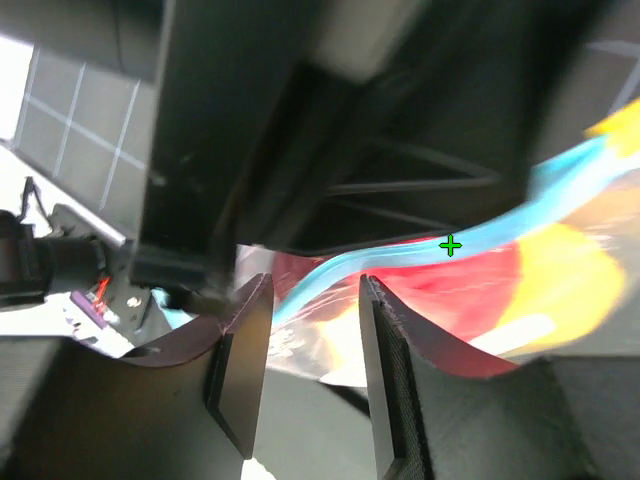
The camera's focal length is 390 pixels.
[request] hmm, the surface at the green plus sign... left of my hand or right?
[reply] right
